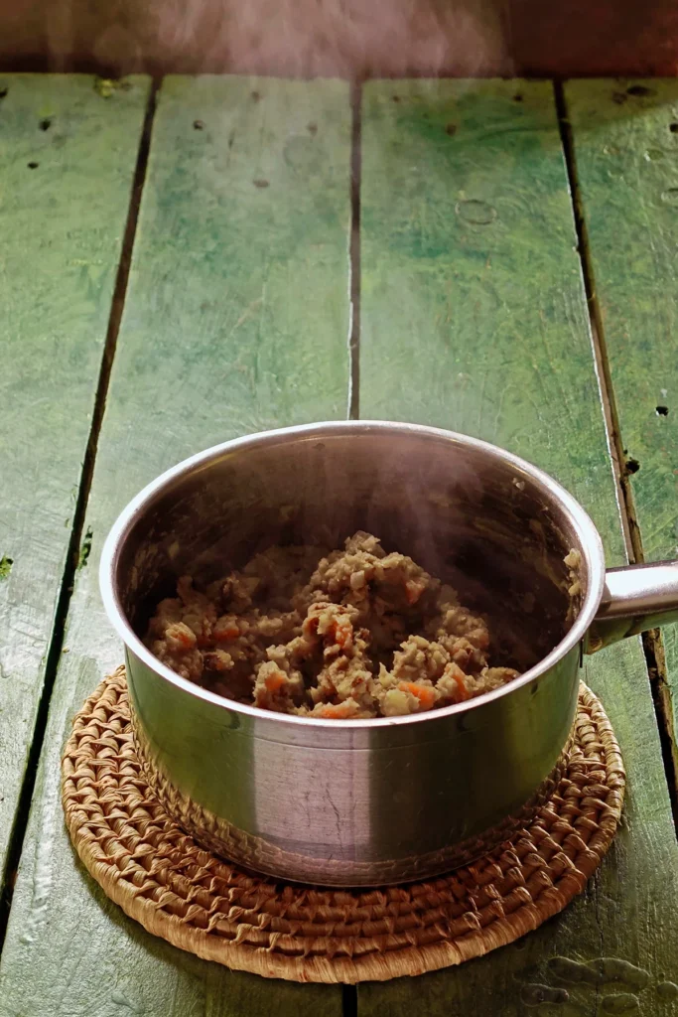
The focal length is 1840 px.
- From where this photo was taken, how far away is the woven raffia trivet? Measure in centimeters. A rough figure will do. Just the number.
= 62
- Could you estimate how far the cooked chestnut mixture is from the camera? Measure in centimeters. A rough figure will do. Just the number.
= 67
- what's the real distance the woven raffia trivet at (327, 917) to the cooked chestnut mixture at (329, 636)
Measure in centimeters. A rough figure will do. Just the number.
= 10
